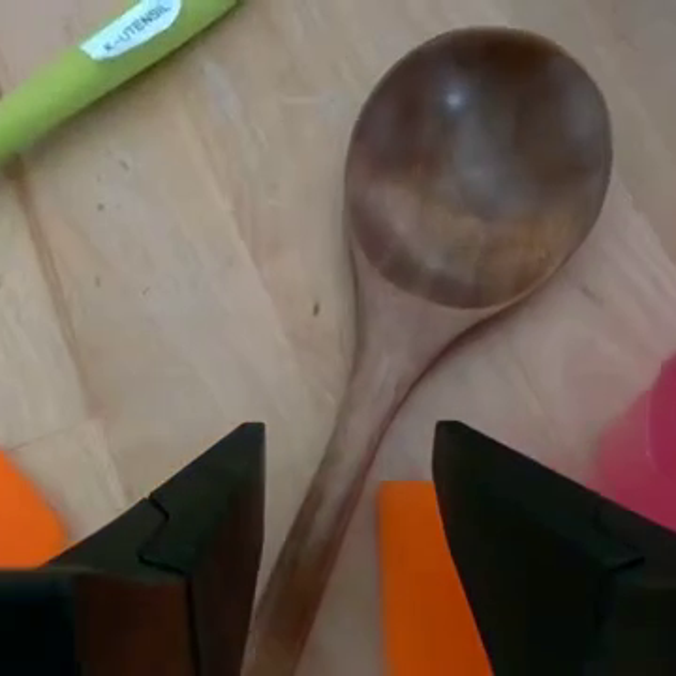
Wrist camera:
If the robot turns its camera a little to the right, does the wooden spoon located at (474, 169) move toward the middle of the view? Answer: Yes
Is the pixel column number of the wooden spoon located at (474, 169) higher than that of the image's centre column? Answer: Yes
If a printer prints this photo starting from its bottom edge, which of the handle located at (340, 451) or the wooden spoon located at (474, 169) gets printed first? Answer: The handle
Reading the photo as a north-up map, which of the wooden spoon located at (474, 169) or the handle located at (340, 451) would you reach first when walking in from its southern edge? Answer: The handle
